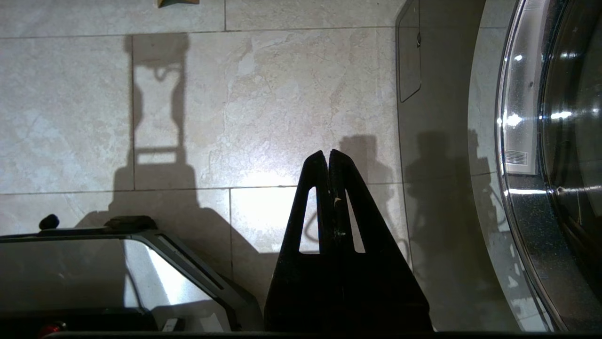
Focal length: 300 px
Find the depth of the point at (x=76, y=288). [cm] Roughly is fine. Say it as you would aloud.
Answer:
Thirty-eight centimetres
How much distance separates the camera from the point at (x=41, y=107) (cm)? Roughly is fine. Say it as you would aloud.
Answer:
Sixty-four centimetres
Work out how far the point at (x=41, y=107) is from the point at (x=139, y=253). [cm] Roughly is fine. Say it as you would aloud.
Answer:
Forty-nine centimetres
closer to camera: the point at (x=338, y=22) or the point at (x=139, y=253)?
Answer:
The point at (x=139, y=253)
